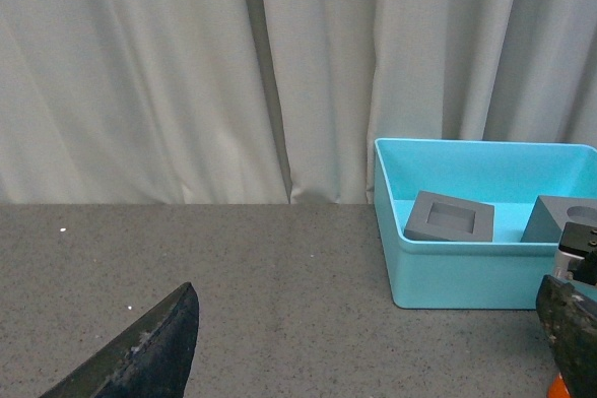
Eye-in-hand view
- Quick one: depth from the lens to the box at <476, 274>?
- 16.3in
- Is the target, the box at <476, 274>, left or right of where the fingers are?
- Right
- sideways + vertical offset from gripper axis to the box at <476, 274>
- 5.8in right, 7.5in down
